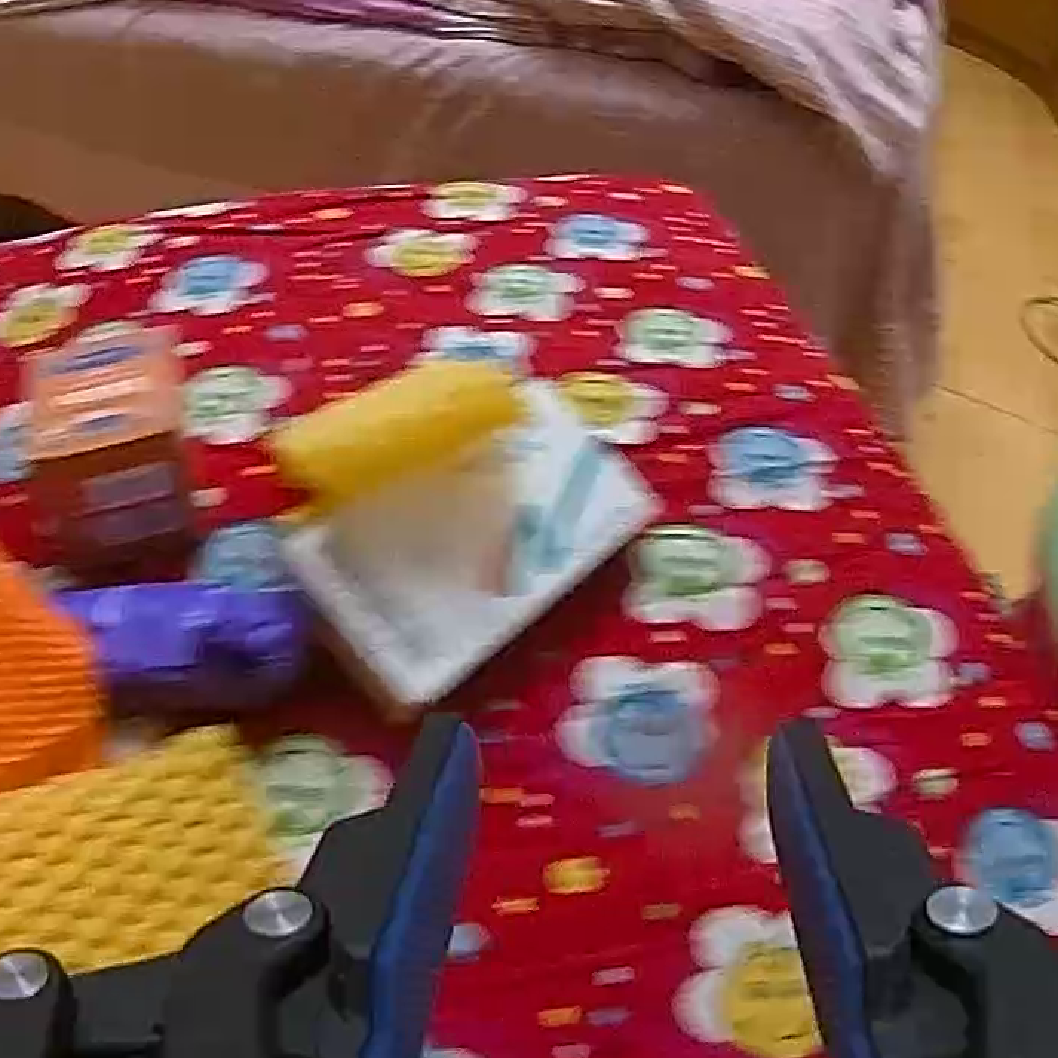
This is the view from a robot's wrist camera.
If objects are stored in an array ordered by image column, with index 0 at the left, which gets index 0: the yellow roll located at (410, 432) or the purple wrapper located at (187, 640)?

the purple wrapper

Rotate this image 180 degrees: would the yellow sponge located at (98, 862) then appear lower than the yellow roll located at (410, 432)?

no

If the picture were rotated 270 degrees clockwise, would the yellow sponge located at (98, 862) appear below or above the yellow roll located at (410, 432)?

below

